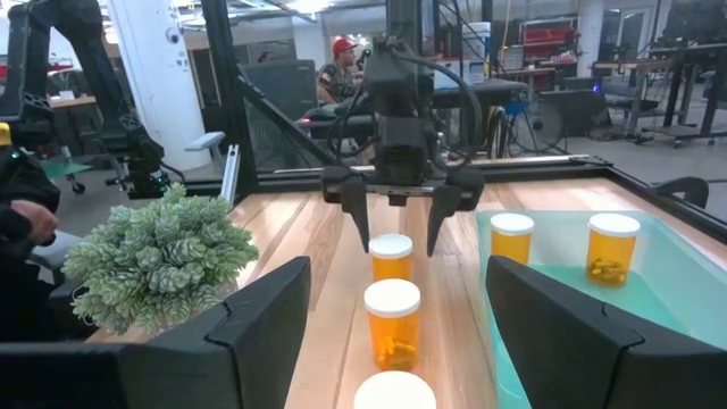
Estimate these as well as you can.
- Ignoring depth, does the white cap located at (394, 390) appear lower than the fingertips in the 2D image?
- yes
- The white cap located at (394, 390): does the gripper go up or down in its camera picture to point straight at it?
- down
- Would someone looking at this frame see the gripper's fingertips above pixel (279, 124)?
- no
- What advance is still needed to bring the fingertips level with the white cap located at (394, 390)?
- around 2.6 inches
